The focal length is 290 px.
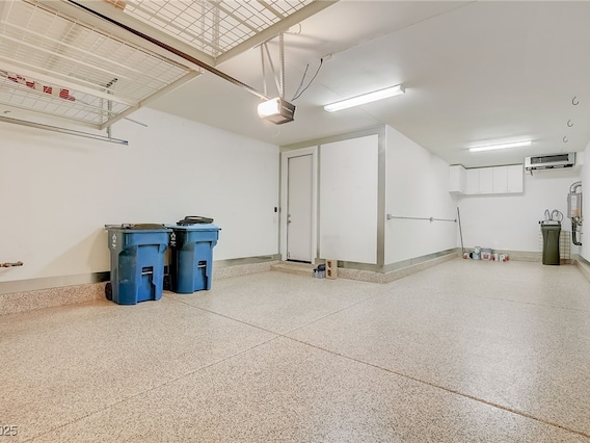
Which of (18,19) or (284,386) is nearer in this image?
(284,386)

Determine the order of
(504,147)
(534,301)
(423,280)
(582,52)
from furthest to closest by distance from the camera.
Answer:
(504,147), (423,280), (534,301), (582,52)

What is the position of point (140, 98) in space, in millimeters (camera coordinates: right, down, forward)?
(-1739, -1385, 3195)

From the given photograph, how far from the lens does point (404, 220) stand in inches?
212

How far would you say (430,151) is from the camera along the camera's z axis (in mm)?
6585

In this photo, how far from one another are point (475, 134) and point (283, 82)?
452 cm

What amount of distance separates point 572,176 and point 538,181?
650mm

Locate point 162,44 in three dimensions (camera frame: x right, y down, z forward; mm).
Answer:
(-828, -1104, 1772)

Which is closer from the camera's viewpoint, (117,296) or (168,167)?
(117,296)

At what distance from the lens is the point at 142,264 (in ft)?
10.7

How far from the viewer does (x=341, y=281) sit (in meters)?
4.75

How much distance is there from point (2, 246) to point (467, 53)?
485 cm

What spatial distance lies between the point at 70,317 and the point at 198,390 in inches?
78.6

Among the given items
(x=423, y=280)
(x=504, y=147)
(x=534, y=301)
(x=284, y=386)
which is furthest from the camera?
(x=504, y=147)

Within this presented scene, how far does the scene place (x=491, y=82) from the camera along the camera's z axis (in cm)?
325

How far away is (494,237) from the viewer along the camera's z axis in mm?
8303

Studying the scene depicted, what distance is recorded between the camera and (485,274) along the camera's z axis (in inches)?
223

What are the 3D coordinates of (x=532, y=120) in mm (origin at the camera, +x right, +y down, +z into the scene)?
(3662, -1566, 4488)

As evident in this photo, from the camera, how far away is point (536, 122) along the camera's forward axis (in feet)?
15.0

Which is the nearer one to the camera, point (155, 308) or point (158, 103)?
point (155, 308)

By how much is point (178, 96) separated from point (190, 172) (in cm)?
118

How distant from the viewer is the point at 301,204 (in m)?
5.73

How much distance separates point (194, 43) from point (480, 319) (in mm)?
3640
